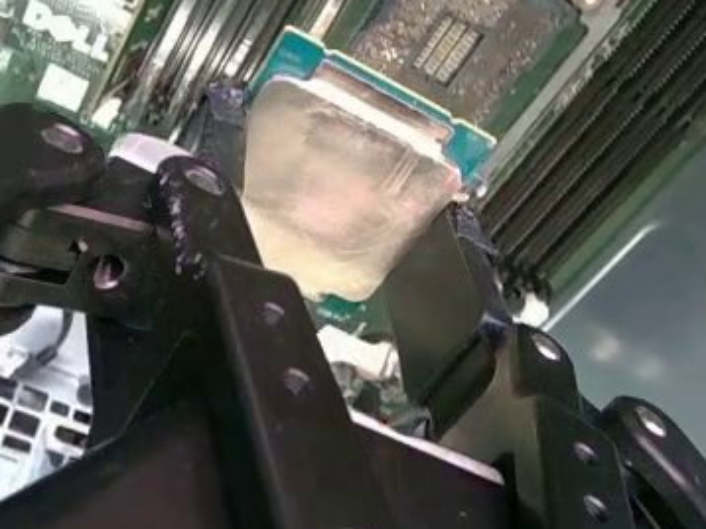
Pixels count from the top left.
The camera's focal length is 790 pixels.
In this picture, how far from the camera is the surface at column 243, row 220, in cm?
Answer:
Maybe 10.8 cm.
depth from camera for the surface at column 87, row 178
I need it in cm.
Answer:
I'd say 10.0 cm.
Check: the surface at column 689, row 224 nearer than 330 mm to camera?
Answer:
Yes.
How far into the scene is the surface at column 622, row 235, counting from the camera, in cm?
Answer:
It's 27.6 cm away.
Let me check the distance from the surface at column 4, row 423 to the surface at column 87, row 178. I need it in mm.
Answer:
Close to 233 mm.
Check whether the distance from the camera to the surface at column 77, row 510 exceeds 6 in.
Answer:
No.
